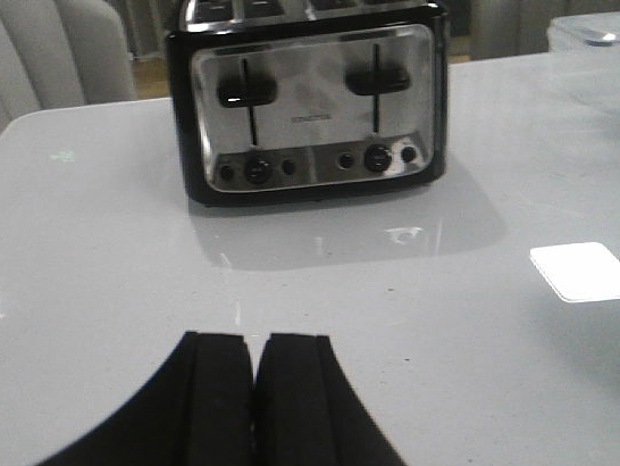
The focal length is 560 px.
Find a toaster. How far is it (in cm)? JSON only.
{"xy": [308, 99], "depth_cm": 50.4}
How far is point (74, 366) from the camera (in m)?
0.40
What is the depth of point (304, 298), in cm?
44.4
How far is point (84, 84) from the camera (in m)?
1.55
